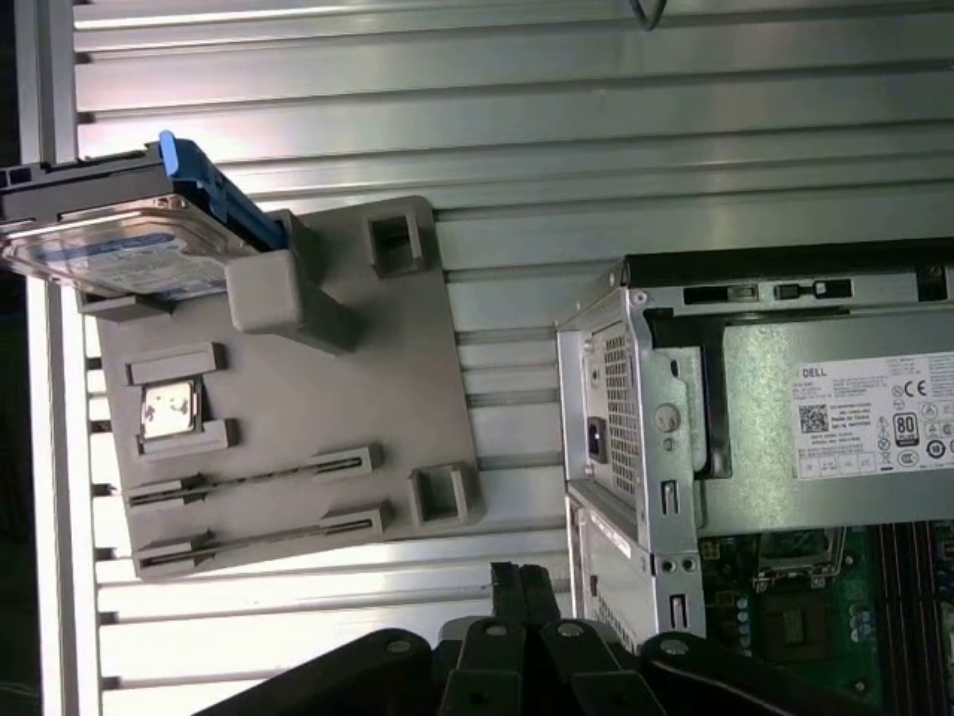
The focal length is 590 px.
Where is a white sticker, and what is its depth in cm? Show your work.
Pixel: (869, 416)
Opposite edges: (870, 360), (879, 471)
Size in the image = sqrt((879 - 870)^2 + (471 - 360)^2) = 111 px
True size ≈ 4.1 cm
Depth = focal length * true size / size in the image = 590 * 4.1 / 111 = 21.8 cm
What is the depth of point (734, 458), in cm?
21.4
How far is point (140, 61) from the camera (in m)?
0.378
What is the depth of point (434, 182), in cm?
37.7
